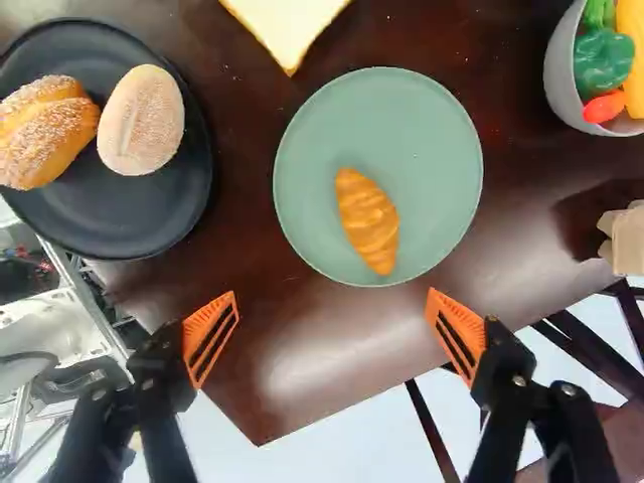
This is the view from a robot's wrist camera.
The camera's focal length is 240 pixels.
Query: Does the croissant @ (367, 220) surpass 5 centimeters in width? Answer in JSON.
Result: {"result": true}
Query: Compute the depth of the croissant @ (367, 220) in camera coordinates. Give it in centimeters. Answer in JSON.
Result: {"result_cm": 28}
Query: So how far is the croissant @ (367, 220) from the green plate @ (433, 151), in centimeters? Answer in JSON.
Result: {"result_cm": 12}
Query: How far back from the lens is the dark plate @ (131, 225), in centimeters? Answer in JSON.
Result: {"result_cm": 30}
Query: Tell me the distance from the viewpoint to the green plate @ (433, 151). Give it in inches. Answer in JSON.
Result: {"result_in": 11}
